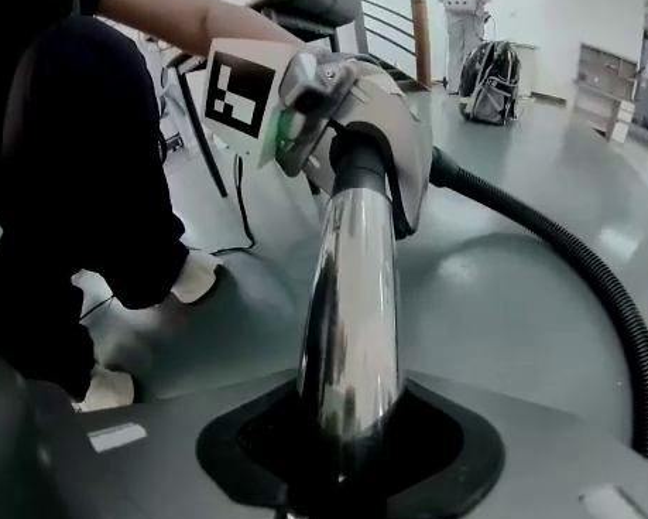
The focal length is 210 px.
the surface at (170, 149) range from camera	256.5 centimeters
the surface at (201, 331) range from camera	30.5 centimeters
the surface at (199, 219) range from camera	59.4 centimeters
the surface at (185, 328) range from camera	31.8 centimeters
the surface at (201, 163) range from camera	123.6 centimeters
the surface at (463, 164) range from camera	48.0 centimeters
